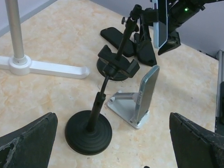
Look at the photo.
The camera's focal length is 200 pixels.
how much distance between gripper fingers and the phone at (x=160, y=11)
Answer in cm. Answer: 37.0
how much distance between gripper fingers and the silver stand at (x=123, y=107)
Answer in cm. Answer: 38.7
